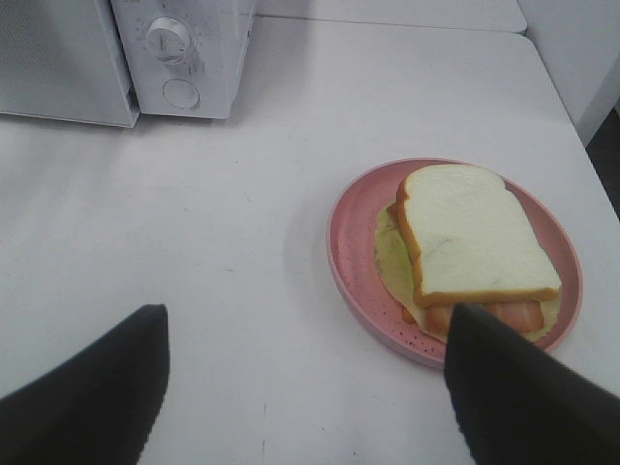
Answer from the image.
| the surface at (x=314, y=117) rearward offset from the surface at (x=376, y=189) | 8.9 centimeters |
| depth at the surface at (x=105, y=69) | 47.1 centimeters |
| the surface at (x=310, y=142) distance from viewpoint | 52.1 centimeters |
| camera range to the surface at (x=551, y=351) | 38.5 centimeters |
| the surface at (x=314, y=117) / the surface at (x=105, y=69) distance | 21.9 centimeters |
| dist the surface at (x=310, y=142) to the surface at (x=107, y=214) | 21.5 centimeters |
| the surface at (x=107, y=214) depth | 44.8 centimeters |
